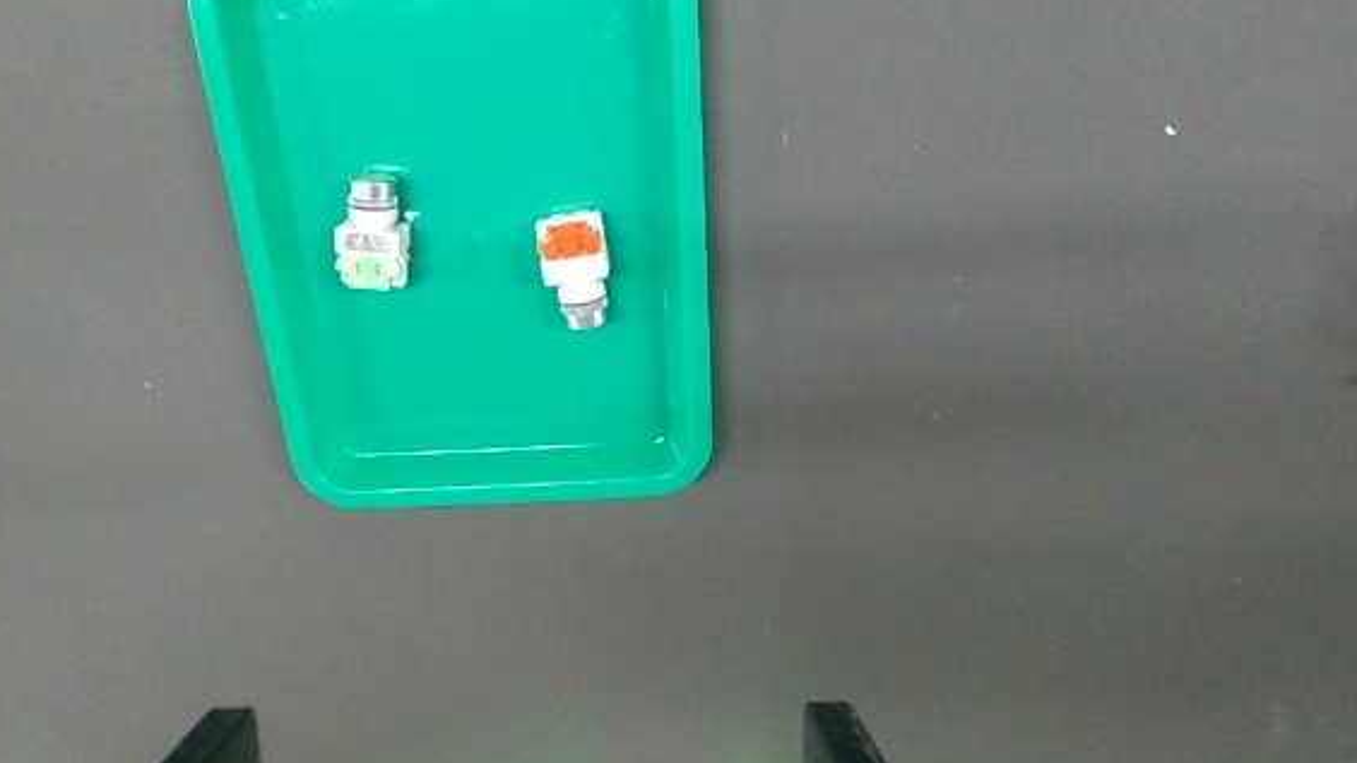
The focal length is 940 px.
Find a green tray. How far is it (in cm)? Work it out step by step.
Location: (494, 56)
Edge pixels: (239, 232), (704, 191)
Size in the image = sqrt((704 - 239)^2 + (232 - 191)^2) = 467 px
True size: about 26.4 cm
Distance from the camera = focal length * true size / size in the image = 940 * 26.4 / 467 = 53.1 cm
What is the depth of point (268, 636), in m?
0.680
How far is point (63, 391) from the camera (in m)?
0.608
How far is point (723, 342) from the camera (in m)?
0.570
